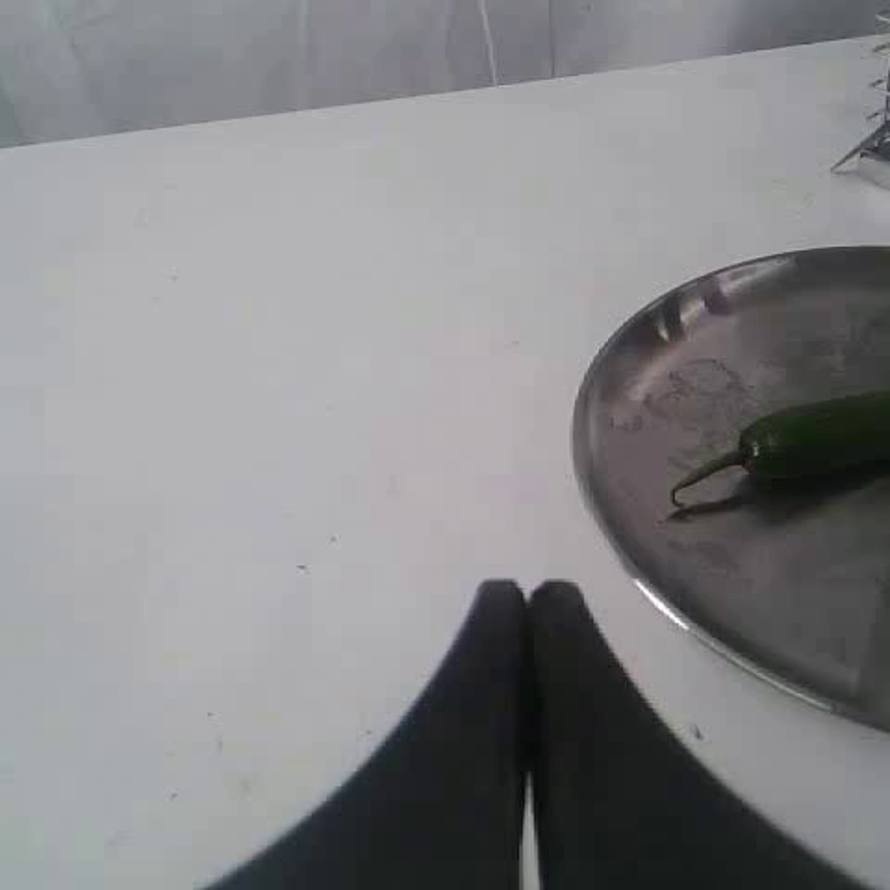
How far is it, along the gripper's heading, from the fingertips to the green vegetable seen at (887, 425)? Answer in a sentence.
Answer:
To be level with the green vegetable, the gripper must still advance 8.1 in.
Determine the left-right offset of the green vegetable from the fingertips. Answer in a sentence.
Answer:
The side-to-side move that centers the gripper on the green vegetable is 5.2 in right.
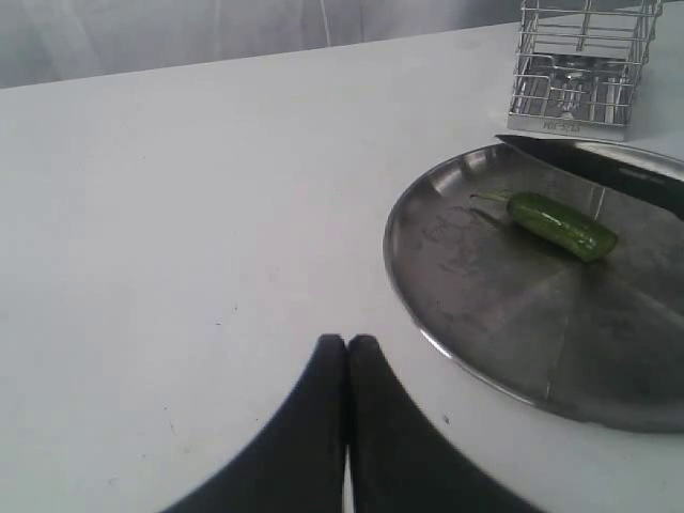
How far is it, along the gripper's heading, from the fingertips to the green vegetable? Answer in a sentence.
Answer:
To be level with the green vegetable, the gripper must still advance 9.0 in.
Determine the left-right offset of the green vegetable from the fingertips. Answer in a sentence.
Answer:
The side-to-side move that centers the gripper on the green vegetable is 5.3 in right.
